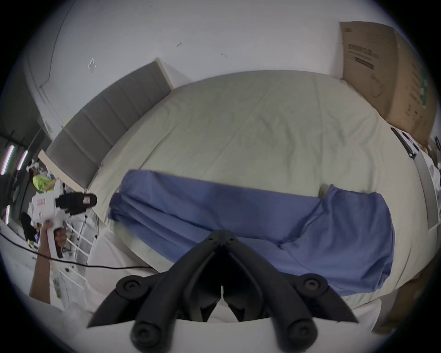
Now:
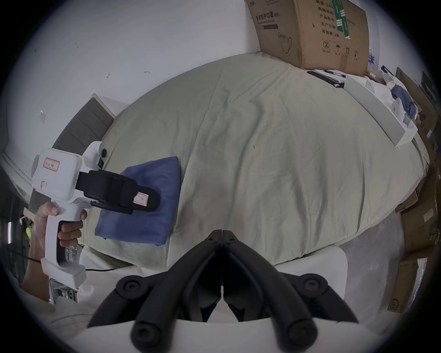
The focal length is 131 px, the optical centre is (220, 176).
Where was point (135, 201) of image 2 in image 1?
moved
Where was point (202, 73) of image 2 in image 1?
[292, 80]
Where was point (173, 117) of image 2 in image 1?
[276, 120]
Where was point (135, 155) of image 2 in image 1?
[221, 148]
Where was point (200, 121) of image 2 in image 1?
[319, 145]
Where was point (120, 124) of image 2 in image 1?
[183, 98]
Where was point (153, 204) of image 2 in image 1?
moved
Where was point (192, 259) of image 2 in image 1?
on the gripper
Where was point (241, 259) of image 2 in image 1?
on the gripper
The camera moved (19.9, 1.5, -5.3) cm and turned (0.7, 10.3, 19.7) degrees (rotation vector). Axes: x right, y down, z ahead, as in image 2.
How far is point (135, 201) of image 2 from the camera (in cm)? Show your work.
Match in image 1: it moved, so can't triangulate
Estimated depth ~ 16.3 cm
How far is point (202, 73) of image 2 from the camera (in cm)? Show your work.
Match in image 1: (292, 80)
Lens distortion: too large to triangulate
Estimated depth ~ 60.6 cm
